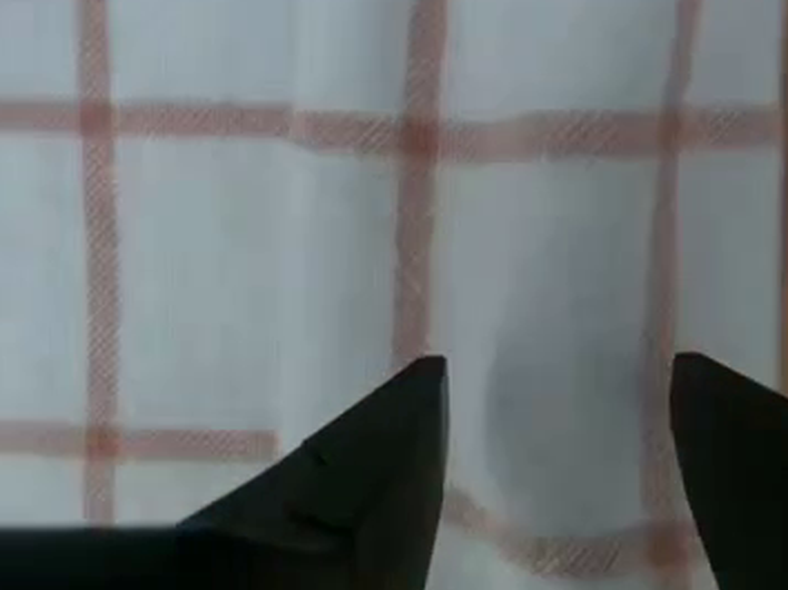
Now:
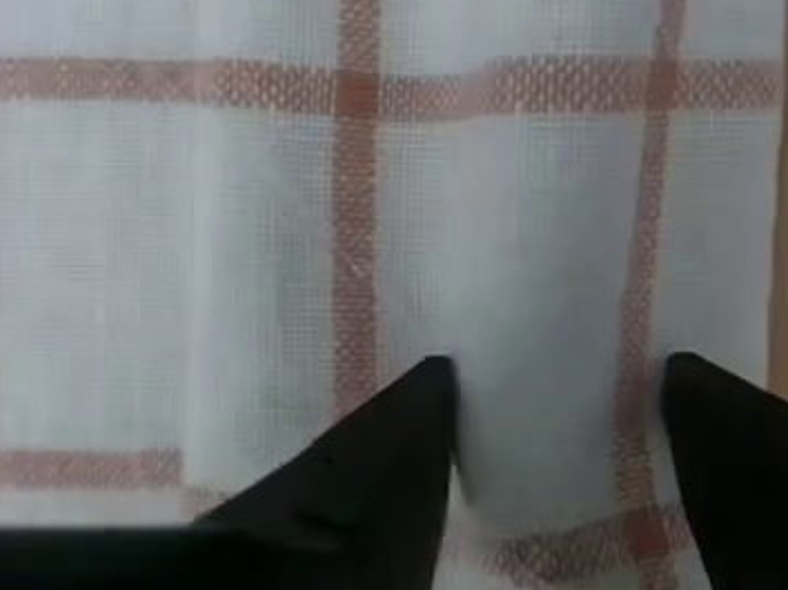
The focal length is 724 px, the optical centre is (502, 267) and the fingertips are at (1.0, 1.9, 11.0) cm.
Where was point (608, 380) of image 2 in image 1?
[628, 382]
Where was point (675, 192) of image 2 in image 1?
[686, 223]
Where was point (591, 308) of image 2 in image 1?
[612, 321]
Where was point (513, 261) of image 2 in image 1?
[545, 278]
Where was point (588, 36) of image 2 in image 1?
[609, 92]
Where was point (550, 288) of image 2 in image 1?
[578, 306]
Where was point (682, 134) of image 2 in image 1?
[690, 171]
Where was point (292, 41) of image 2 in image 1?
[366, 92]
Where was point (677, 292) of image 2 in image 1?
[689, 306]
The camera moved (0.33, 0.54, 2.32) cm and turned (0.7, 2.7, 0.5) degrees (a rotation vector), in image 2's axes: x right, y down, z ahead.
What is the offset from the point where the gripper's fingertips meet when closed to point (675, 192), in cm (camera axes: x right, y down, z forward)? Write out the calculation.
Match in image 1: (686, 223)
Lens distortion: small
Without the rotation = (686, 223) rotated by (-0.7, -2.7, -0.5) degrees = (650, 231)
Shift in y = 231 - 192 = 39 px
Pixels from centre = 231 - 267 = -36 px
Depth = (focal length · move down - pixels from centre · move ahead) / shift = (724 · 0.54 - (-36) · 2.32) / 39 = (390.96 - (-83.52)) / 39 = 474.48 / 39 = 12.2 cm
Right of the camera = (x - centre x) · depth / focal length = (675 - 502) · 12.2 / 724 = 2.9 cm
Down from the camera = (y - centre y) · depth / focal length = (192 - 267) · 12.2 / 724 = -1.3 cm
Offset = (right, down, depth) - fingertips = (2.9, -1.3, 12.2) - (1.0, 1.9, 11.0) = (1.9, -3.2, 1.2) cm
Would closing now pinch that exact spot? no
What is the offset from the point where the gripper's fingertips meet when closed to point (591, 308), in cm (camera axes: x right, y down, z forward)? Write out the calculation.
Match in image 1: (612, 321)
Lens distortion: small
Without the rotation = (612, 321) rotated by (-0.7, -2.7, -0.5) degrees = (578, 329)
Shift in y = 329 - 308 = 21 px
Pixels from centre = 329 - 267 = 62 px
Depth = (focal length · move down - pixels from centre · move ahead) / shift = (724 · 0.54 - 62 · 2.32) / 21 = (390.96 - 143.84) / 21 = 247.12 / 21 = 11.8 cm
Right of the camera = (x - centre x) · depth / focal length = (591 - 502) · 11.8 / 724 = 1.5 cm
Down from the camera = (y - centre y) · depth / focal length = (308 - 267) · 11.8 / 724 = 0.7 cm
Offset = (right, down, depth) - fingertips = (1.5, 0.7, 11.8) - (1.0, 1.9, 11.0) = (0.5, -1.2, 0.8) cm
Would closing now pinch that exact spot? maybe
